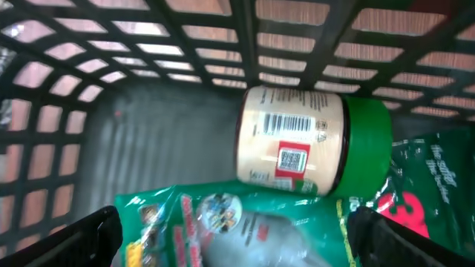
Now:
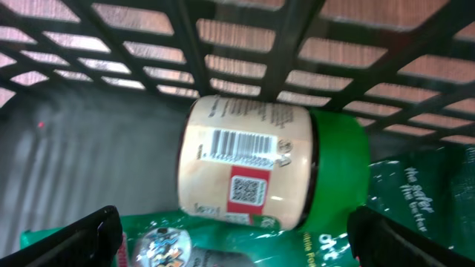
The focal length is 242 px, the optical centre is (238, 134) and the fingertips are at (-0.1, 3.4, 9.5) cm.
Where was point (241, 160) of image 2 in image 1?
[287, 136]
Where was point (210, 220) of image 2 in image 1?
[259, 187]
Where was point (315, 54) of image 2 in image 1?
[346, 52]
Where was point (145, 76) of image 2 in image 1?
[205, 72]
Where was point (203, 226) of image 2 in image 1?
[252, 193]
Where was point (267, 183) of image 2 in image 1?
[307, 154]
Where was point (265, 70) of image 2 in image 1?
[305, 65]
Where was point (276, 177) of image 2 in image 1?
[314, 150]
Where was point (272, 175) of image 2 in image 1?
[311, 148]
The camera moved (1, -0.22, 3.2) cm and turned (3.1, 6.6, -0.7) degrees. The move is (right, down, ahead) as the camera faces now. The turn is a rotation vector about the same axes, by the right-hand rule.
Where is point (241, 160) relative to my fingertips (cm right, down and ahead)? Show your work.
In image 1: (287, 136)
Lens distortion: small
With the camera's turn undone = (287, 136) rotated by (-3.1, -6.6, 0.7) degrees = (258, 149)
Parallax in x = 258 − 241 = 17 px
Pixels from centre = 258 − 238 = 20 px
Depth = (focal length × move right − pixels from centre × move ahead) / parallax = (242 × 1 − 20 × 3.2) / 17 = (242 − 64) / 17 = 178 / 17 = 10.5 cm
Right of the camera = (x − centre x) × depth / focal length = (241 − 238) × 10.5 / 242 = 0.1 cm
Down from the camera = (y − centre y) × depth / focal length = (160 − 134) × 10.5 / 242 = 1.1 cm
From the fingertips = (right, down, depth) − fingertips = (0.1, 1.1, 10.5) − (-0.1, 3.4, 9.5) = (0.2, -2.3, 1.0) cm
Would closing now pinch that exact spot? no
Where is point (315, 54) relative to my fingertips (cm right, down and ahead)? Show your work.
In image 1: (346, 52)
Lens distortion: small
With the camera's turn undone = (346, 52) rotated by (-3.1, -6.6, 0.7) degrees = (313, 71)
Parallax in y = 71 − 54 = 17 px
Pixels from centre = 71 − 134 = -63 px
Depth = (focal length × move down − pixels from centre × move ahead) / parallax = (242 × (-0.22) − (-63) × 3.2) / 17 = (-53.24 − (-201.6)) / 17 = 148.36 / 17 = 8.7 cm
Right of the camera = (x − centre x) × depth / focal length = (315 − 238) × 8.7 / 242 = 2.8 cm
Down from the camera = (y − centre y) × depth / focal length = (54 − 134) × 8.7 / 242 = -2.9 cm
From the fingertips = (right, down, depth) − fingertips = (2.8, -2.9, 8.7) − (-0.1, 3.4, 9.5) = (2.9, -6.3, -0.8) cm
Would closing now pinch that exact spot? no
